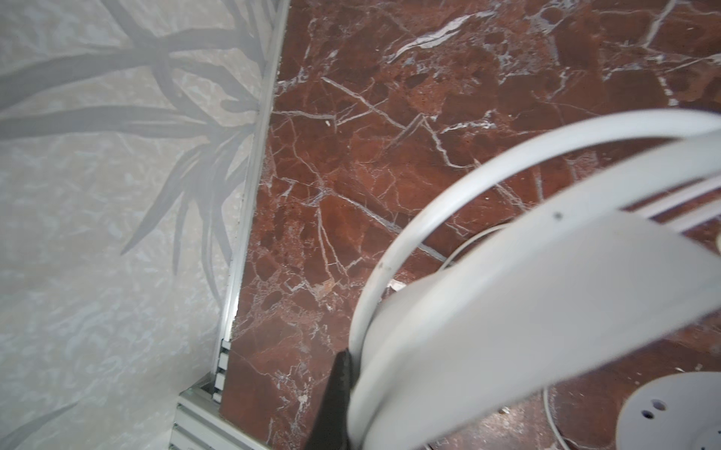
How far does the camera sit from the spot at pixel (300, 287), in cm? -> 33.9 centimetres or so.
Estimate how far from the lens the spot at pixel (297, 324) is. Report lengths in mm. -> 336 millimetres or so.
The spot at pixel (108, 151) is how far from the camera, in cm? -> Its depth is about 27.4 centimetres.
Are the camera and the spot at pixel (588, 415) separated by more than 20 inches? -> No.
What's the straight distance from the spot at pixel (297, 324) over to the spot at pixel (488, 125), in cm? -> Straight line: 32.3 centimetres.
